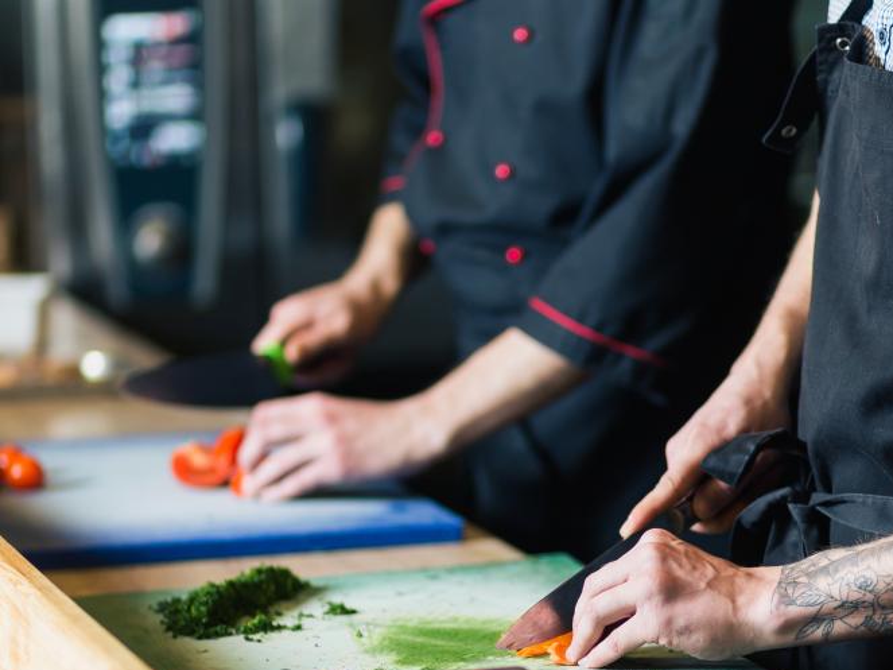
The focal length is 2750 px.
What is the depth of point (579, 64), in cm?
252.7
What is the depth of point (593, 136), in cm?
257.3
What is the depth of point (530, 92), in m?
2.594
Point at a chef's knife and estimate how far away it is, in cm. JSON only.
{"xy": [571, 588], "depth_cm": 196.9}
